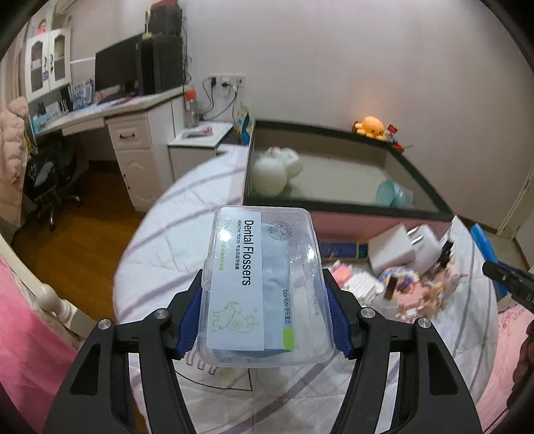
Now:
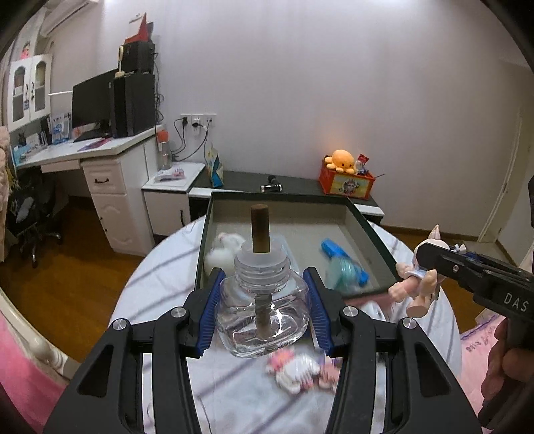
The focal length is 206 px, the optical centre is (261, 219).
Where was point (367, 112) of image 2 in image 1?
[397, 84]
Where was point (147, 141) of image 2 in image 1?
[175, 99]
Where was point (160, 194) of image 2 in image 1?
[187, 150]
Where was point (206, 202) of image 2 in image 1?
hidden
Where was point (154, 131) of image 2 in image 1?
[182, 90]
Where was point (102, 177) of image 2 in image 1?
[127, 132]
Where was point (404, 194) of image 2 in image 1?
[430, 171]
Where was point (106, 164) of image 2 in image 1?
[132, 120]
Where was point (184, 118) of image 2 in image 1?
[213, 78]
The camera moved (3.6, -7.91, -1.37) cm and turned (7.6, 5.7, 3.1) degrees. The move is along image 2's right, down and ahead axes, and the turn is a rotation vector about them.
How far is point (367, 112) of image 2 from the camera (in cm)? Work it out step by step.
Same point in image 1: (397, 84)
Lens distortion: too large to triangulate
Estimated depth ~ 110.9 cm
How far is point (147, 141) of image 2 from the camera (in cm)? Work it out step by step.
Same point in image 1: (175, 99)
Lens distortion: too large to triangulate
Estimated depth ~ 101.8 cm
